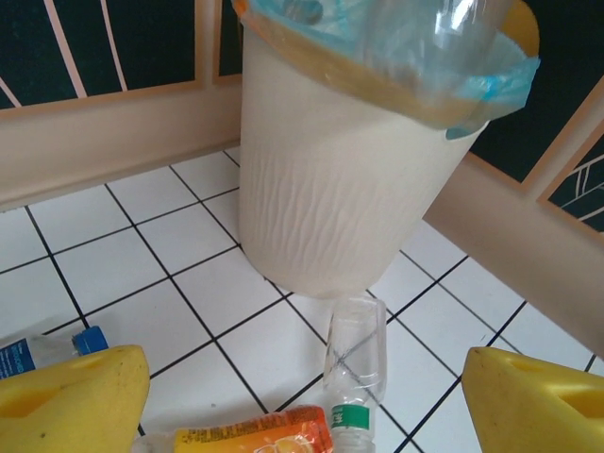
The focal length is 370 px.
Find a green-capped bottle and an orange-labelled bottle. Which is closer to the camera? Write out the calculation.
Green-capped bottle: pixel (354, 359), depth: about 36.3 cm
Orange-labelled bottle: pixel (241, 436), depth: about 29.1 cm
Compare the depths: 29.1 < 36.3
Answer: orange-labelled bottle
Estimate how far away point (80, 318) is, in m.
0.39
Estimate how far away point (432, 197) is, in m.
0.39
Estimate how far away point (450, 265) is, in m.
0.56
